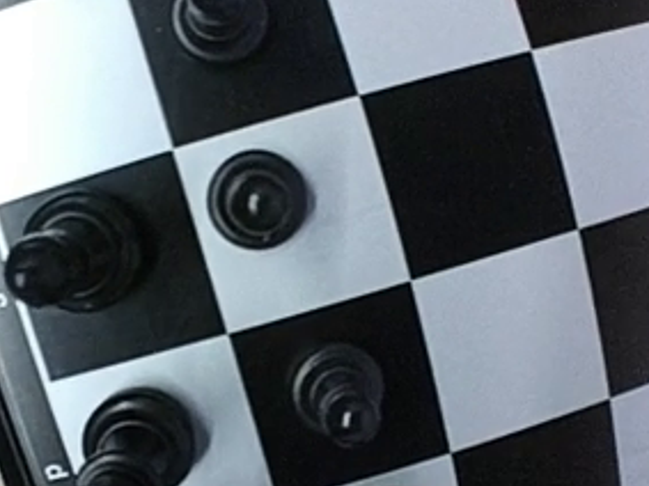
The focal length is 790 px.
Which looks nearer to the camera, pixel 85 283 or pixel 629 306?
pixel 85 283

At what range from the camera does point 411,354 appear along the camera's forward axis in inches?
5.20

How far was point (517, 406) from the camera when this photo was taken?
135 millimetres

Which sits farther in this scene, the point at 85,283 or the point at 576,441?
the point at 576,441

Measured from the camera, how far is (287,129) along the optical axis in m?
0.127

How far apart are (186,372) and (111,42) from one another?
5.6 centimetres

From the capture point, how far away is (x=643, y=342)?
5.40 inches

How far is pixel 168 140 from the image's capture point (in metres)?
0.125

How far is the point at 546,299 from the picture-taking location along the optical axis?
5.28 inches

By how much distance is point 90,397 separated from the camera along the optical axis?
0.415ft

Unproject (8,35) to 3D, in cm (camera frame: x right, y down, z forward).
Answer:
(-5.2, -3.5, 12.0)

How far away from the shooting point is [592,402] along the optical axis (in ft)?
0.449

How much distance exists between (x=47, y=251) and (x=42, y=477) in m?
0.055

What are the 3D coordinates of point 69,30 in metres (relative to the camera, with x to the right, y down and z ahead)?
(-0.041, -0.035, 0.121)

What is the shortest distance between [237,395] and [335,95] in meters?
0.052

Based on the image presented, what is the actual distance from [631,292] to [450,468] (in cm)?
4.5

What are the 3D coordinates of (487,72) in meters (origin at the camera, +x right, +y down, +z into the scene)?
(0.028, -0.029, 0.130)

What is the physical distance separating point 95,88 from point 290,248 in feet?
0.136

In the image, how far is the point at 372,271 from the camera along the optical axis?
130 millimetres

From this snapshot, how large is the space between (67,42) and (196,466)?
0.075 m

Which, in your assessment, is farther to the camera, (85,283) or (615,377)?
(615,377)
